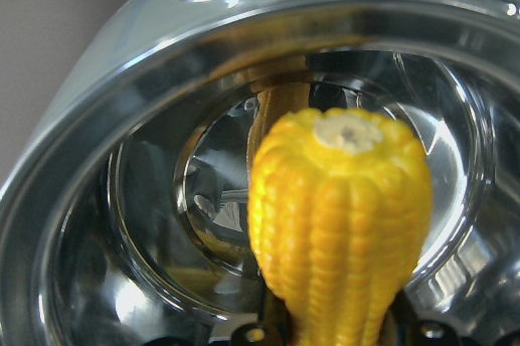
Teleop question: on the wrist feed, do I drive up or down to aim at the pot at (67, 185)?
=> Up
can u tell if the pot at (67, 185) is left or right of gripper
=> Left
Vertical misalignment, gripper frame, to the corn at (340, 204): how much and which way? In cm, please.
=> Up by 4.5 cm
